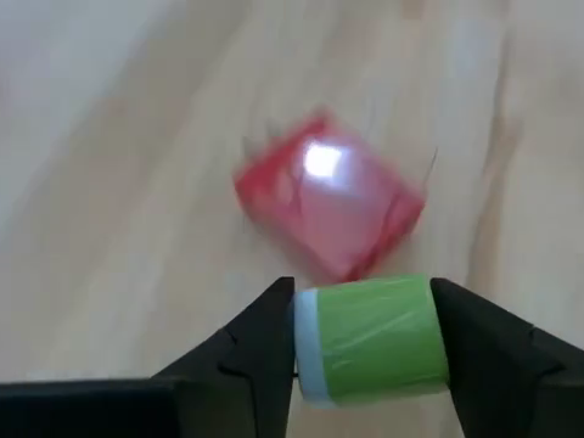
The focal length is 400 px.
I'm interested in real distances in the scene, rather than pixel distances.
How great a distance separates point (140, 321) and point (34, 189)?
79mm

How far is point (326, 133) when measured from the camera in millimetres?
149

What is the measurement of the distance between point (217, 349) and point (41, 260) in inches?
4.95

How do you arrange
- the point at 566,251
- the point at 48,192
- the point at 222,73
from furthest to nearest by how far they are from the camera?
the point at 222,73 → the point at 48,192 → the point at 566,251

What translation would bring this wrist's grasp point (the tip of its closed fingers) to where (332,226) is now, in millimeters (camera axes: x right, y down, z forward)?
(-6, -18, 23)

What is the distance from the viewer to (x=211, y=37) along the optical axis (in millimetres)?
212

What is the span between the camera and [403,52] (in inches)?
7.85

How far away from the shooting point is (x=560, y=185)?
161 mm

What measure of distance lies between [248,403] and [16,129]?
0.189 meters

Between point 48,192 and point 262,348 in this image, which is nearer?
point 262,348

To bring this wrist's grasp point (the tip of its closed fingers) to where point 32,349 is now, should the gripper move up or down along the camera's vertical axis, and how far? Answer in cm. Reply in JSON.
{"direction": "down", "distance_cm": 2.6}

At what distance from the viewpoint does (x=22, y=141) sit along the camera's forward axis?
0.617ft

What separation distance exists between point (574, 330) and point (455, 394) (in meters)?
0.083

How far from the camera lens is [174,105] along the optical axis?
0.192m

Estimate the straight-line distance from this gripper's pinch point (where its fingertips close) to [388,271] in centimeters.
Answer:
4.5

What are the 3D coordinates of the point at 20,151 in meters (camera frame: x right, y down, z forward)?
(-0.121, -0.030, 0.186)

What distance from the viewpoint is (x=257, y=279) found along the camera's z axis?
0.152 metres

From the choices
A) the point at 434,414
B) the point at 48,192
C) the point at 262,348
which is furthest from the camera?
the point at 48,192

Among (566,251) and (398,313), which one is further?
(566,251)

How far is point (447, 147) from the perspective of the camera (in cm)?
17.3

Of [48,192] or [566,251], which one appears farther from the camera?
[48,192]

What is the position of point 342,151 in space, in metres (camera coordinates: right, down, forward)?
(0.019, -0.025, 0.144)

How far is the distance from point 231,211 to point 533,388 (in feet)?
0.420

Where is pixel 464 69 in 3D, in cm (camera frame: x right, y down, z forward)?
(8.7, -7.5, 19.2)

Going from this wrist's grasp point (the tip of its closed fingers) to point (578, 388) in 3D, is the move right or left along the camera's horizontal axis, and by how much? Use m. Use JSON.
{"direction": "right", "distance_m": 0.018}

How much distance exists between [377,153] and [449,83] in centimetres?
5.7

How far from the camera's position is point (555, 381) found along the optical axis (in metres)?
0.053
